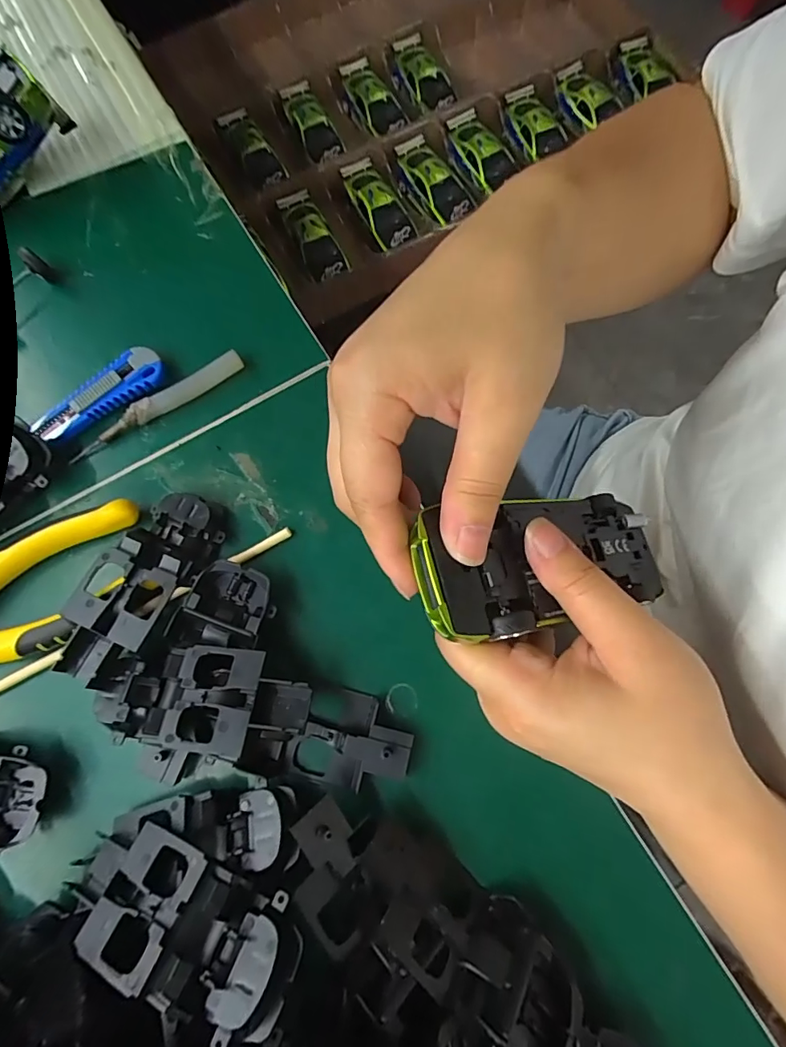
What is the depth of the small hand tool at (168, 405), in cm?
26.9
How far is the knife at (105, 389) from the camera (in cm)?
27.0
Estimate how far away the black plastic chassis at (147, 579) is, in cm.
23.6
